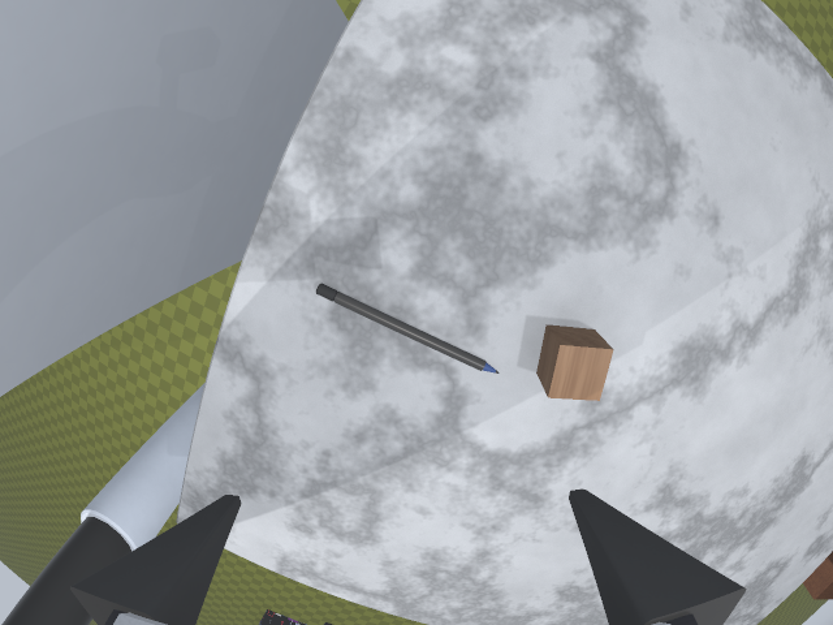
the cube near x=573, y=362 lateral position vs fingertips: Right by 3.8 inches
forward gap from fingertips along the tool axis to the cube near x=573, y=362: 5.1 inches
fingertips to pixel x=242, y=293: Left by 4.6 inches, up by 0.9 inches and forward by 6.8 inches
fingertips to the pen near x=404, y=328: 6.3 inches
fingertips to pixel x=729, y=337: 11.6 inches
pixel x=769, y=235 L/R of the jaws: Right
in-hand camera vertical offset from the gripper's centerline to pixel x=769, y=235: Up by 3.0 inches
